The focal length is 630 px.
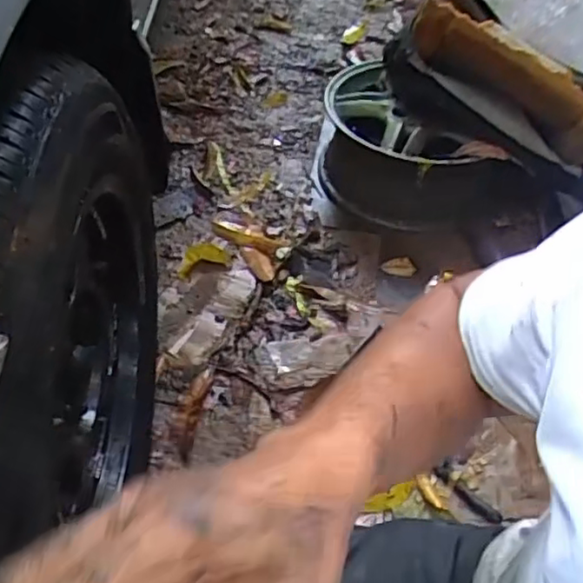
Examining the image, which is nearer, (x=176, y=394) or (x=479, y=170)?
(x=176, y=394)

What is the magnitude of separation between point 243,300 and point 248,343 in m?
0.107

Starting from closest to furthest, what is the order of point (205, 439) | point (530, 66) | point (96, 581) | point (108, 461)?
1. point (96, 581)
2. point (108, 461)
3. point (205, 439)
4. point (530, 66)

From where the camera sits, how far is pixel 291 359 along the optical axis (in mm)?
1096

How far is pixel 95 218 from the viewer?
2.470 ft

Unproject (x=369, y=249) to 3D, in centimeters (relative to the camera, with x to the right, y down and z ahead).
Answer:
(16.1, -8.6, 130.1)

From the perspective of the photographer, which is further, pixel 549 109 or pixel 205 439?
pixel 549 109

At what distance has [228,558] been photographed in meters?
0.207

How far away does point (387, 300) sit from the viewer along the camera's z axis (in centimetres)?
120.7

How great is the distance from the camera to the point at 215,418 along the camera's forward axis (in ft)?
3.383

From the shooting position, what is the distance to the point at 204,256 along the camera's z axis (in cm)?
127.9

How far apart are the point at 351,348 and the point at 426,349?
2.397 ft

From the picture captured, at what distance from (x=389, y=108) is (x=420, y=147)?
13.7 cm

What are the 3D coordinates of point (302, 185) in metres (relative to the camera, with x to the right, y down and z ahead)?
(0.027, -0.248, 1.478)

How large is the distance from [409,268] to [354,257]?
0.113 m

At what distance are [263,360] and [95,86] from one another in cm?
61.0

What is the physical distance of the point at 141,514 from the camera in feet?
0.700

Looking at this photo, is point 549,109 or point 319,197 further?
point 319,197

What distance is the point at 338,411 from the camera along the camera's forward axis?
0.305 m

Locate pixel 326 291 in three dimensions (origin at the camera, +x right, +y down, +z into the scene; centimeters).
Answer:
(6.7, 0.0, 122.0)

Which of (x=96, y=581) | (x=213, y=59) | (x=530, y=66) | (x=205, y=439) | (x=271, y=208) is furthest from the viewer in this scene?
(x=213, y=59)

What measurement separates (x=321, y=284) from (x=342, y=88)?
18.52 inches

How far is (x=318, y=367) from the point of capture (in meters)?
1.085
